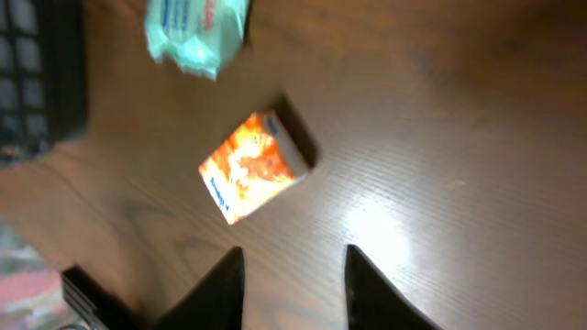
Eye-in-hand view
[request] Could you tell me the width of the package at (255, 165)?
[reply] I'd estimate 51 millimetres.
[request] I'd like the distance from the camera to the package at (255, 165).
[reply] Close to 197 millimetres.
